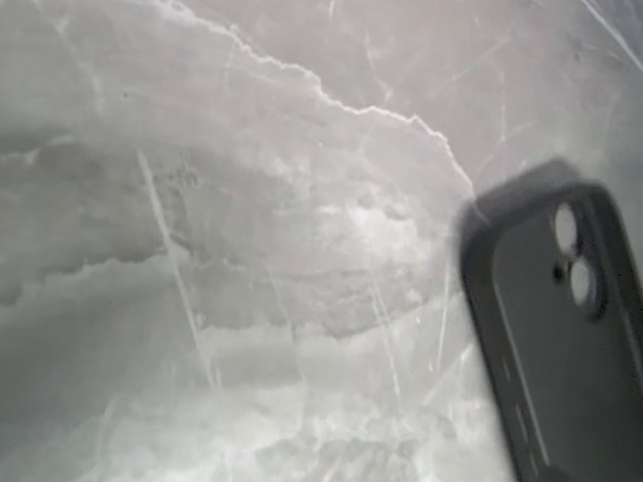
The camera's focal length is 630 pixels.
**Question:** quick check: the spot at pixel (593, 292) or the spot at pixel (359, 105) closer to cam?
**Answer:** The spot at pixel (359, 105) is nearer the lens.

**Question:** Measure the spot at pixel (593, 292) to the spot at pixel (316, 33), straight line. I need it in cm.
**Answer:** 13.0 centimetres

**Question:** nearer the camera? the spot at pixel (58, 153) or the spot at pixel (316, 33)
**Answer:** Looks like the spot at pixel (58, 153).

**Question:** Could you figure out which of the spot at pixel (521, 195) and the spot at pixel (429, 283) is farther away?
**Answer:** The spot at pixel (521, 195), it's more distant.

